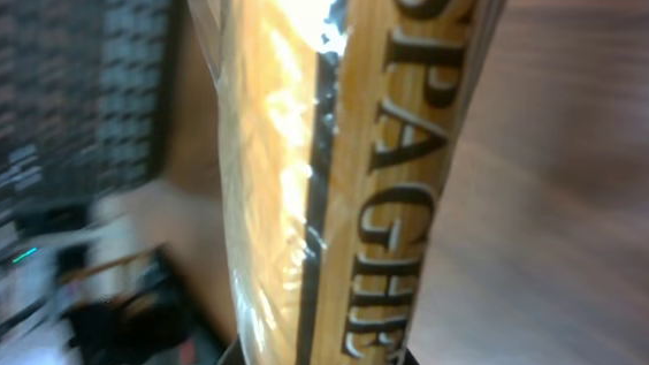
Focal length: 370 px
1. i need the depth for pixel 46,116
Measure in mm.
450
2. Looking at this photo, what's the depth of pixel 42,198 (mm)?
488
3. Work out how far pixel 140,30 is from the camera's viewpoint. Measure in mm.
491
